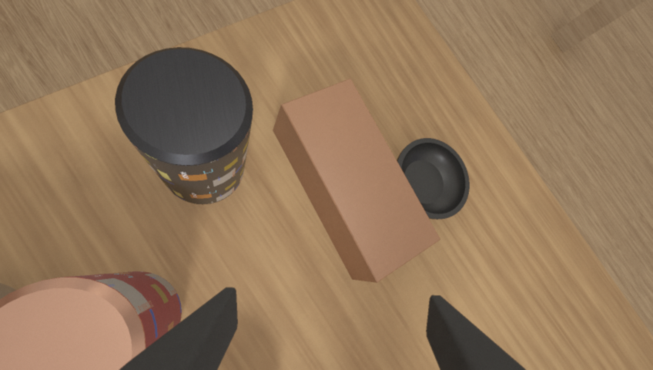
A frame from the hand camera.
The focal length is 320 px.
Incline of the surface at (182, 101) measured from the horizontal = 0°
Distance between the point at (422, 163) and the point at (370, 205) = 0.110 meters
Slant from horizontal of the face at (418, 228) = 0°
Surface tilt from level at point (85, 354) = 0°
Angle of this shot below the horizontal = 69°
